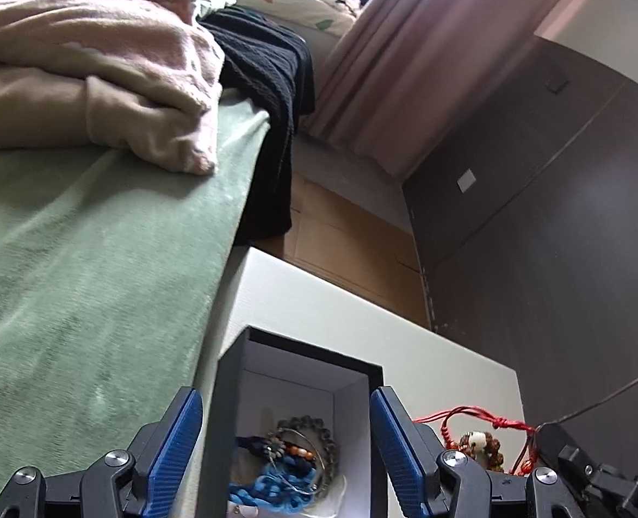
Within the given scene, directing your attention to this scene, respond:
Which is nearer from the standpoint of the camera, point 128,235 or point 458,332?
point 128,235

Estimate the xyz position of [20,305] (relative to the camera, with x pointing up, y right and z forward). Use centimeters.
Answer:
(-2.4, -20.5, 16.2)

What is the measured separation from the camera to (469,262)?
1.12m

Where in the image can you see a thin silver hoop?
(309,471)

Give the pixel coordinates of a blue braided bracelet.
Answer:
[268,493]

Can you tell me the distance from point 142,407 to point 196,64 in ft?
1.33

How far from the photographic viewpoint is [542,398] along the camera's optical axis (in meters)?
0.65

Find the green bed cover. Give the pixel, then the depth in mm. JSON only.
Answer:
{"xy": [26, 297], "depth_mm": 167}

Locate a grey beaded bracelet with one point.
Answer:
(328, 438)

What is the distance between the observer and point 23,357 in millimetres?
143

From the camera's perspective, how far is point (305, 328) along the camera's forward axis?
28.7 cm

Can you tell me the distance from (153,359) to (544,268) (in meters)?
0.98

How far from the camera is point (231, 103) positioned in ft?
1.63

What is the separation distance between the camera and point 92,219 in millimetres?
238

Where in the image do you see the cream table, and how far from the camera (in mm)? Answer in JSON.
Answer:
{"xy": [439, 379], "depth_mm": 340}

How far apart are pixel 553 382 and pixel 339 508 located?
742mm

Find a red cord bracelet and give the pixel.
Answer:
(472, 414)

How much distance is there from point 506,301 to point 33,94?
1.12 m

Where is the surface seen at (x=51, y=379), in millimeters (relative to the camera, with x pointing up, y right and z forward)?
(-70, -166, 148)

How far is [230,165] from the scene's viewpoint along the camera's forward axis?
0.39m

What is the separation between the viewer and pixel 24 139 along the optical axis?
0.22 metres

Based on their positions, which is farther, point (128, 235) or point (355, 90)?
point (355, 90)

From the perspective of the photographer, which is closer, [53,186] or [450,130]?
[53,186]
